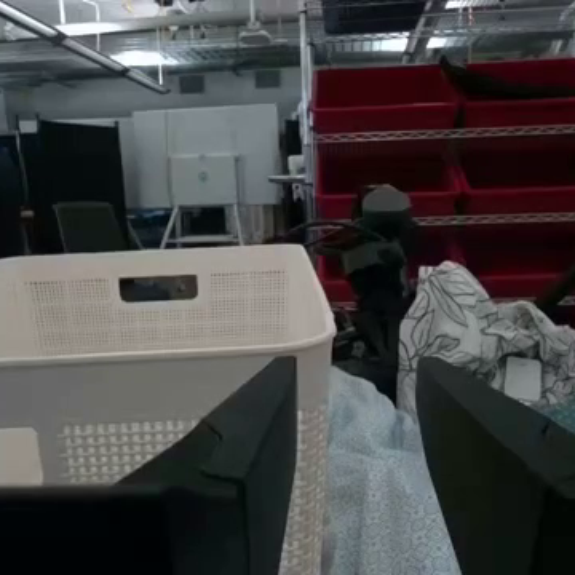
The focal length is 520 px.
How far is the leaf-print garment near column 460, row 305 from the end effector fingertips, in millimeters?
Distance is 439 millimeters.
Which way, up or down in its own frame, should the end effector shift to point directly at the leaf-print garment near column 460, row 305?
Move the gripper down.
